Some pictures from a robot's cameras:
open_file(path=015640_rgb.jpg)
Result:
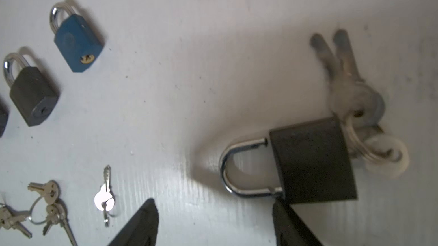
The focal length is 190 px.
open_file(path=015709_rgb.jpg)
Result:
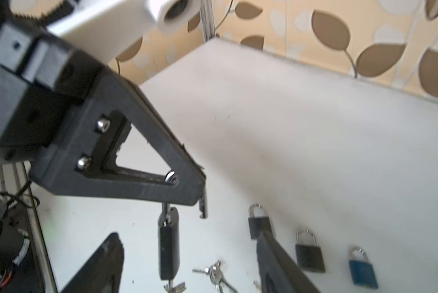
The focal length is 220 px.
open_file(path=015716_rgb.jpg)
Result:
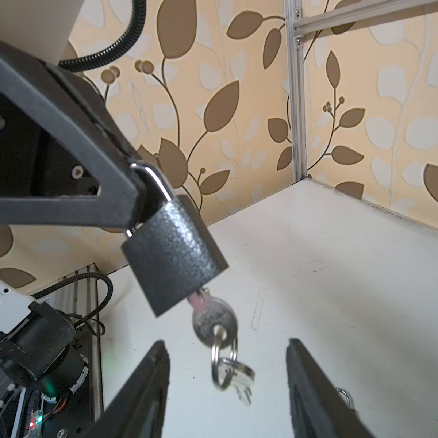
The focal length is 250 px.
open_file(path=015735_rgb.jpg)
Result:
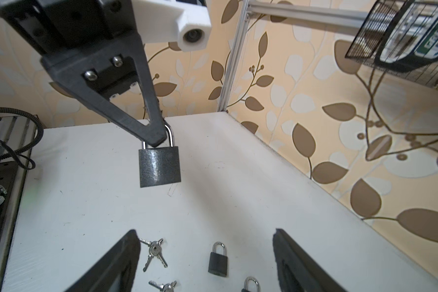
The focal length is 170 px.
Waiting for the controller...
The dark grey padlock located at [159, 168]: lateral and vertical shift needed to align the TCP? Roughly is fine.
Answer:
Left 4 centimetres / up 1 centimetre.
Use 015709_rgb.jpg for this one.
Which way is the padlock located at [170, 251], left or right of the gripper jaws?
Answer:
Left.
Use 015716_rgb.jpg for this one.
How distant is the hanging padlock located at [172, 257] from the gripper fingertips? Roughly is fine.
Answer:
4 centimetres.
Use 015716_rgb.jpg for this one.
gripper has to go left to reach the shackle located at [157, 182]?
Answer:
Yep.
